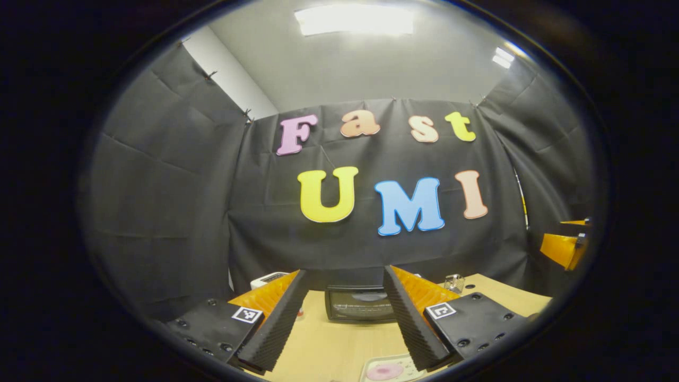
[request] Could you figure out which of pixel [272, 120] and pixel [454, 118] is farther away?
[reply] pixel [272, 120]
[request] For this image, determine the depth of pixel [441, 180]. A rough figure will do.
[reply] 85 cm
[request] Tell me if pixel [357, 137] is beyond 60 cm from the camera.
[reply] yes
[request] Is the separation between pixel [202, 216] and the camera under 30 cm?
[reply] no
[request] Please report the distance between the lens and pixel [390, 114]. A rough figure will do.
[reply] 104 cm
[request] Is pixel [408, 129] nearer than 50 cm to the camera or not?
[reply] no
[request] Please determine how far apart pixel [408, 129] and pixel [390, 114] are. A rough figure will do.
[reply] 19 cm
